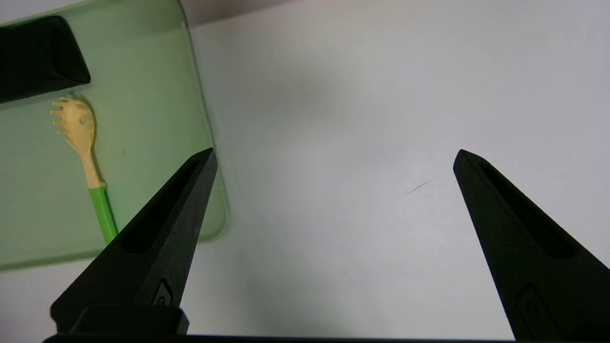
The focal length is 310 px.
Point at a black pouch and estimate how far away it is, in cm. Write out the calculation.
Position in the image: (43, 67)
Edges: (29, 22), (45, 92)
Span in pixels = √((45 - 29)² + (92 - 22)²) = 72 px
Physical span ≈ 7.1 cm
Distance from the camera = focal length × physical span / span in pixels = 310 × 7.1 / 72 = 30.6 cm
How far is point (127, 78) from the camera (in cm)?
32.7
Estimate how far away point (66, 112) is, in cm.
32.8
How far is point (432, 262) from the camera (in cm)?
32.7
